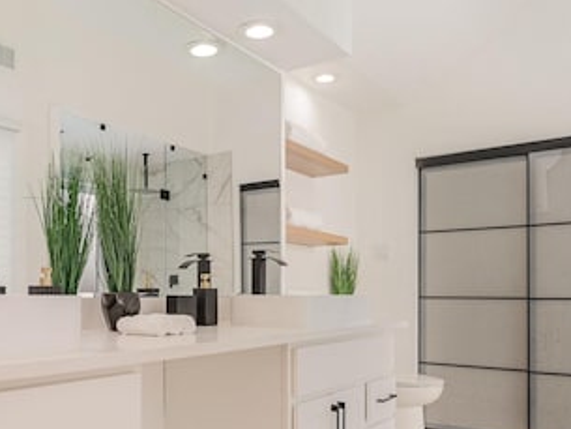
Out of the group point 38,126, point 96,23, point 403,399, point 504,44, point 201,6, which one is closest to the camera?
point 38,126

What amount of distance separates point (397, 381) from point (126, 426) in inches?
113

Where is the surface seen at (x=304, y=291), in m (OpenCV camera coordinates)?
(0.09, 0.42, 3.30)

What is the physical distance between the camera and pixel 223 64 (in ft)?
7.81

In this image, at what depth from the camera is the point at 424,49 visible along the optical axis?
3890 mm

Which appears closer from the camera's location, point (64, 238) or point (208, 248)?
point (64, 238)

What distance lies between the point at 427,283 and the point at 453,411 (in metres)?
0.88

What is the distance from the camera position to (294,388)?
1.90 metres

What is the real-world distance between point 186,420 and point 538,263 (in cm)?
275

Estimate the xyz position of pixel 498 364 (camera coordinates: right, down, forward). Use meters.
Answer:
(1.37, 0.99, 4.10)

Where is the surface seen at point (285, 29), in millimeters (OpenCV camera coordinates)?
(-13, -689, 2400)

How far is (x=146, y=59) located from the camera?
78.5 inches

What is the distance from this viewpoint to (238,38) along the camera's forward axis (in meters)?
2.43

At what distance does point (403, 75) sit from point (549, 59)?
35.0 inches

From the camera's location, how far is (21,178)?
1415mm

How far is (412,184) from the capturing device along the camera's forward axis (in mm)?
4515

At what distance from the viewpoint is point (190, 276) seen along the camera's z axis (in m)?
2.14

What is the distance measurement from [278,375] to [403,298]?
2696mm

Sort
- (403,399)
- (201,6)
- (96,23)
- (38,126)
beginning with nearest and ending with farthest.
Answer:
(38,126)
(96,23)
(201,6)
(403,399)

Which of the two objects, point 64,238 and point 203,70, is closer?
point 64,238

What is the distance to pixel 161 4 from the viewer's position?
2078 millimetres

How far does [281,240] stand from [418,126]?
2215 mm

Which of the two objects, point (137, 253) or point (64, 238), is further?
point (137, 253)
